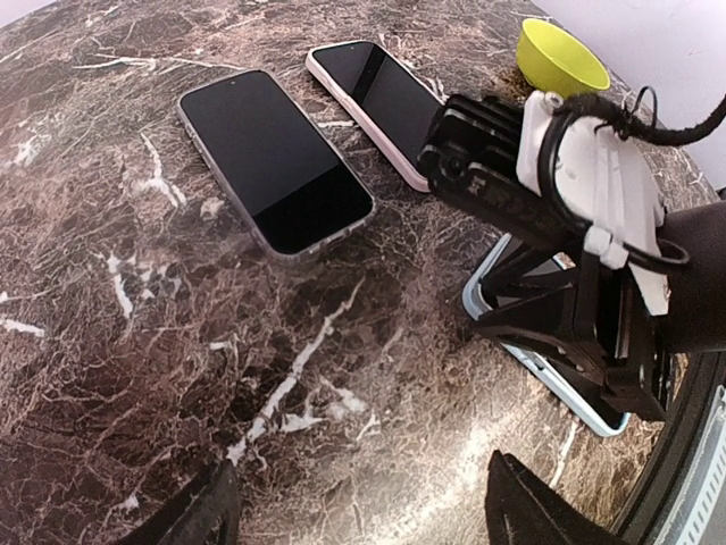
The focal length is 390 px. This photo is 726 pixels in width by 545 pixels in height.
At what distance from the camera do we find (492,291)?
0.688 feet

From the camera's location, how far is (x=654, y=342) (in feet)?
0.396

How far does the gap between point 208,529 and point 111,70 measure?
32.5 centimetres

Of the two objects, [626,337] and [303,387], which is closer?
[626,337]

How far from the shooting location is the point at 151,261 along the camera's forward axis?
193 millimetres

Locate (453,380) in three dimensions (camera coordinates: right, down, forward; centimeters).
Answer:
(5.1, 6.0, 20.9)

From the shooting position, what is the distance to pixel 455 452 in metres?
0.192

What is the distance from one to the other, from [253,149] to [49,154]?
15.2 centimetres

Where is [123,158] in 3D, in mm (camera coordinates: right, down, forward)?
(-156, -75, 213)

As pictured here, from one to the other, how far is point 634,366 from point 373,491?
0.134 meters

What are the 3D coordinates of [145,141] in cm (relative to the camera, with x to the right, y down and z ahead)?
(-14.4, -8.8, 22.2)

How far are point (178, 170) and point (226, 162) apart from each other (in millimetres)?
33

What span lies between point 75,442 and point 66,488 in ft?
0.086

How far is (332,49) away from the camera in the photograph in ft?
0.911

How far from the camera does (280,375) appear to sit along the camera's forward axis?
0.188 m

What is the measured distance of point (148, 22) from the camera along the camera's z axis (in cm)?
27.2

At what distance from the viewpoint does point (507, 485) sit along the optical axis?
7.8 centimetres

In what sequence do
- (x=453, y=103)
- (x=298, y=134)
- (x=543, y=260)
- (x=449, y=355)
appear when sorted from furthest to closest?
(x=298, y=134)
(x=449, y=355)
(x=543, y=260)
(x=453, y=103)

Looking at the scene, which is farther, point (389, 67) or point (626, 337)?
point (389, 67)

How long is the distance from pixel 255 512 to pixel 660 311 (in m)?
0.193

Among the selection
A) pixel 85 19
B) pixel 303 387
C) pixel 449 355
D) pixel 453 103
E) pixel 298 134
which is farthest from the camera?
pixel 85 19

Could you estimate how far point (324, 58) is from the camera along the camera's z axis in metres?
0.271

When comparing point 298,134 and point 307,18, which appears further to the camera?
point 307,18
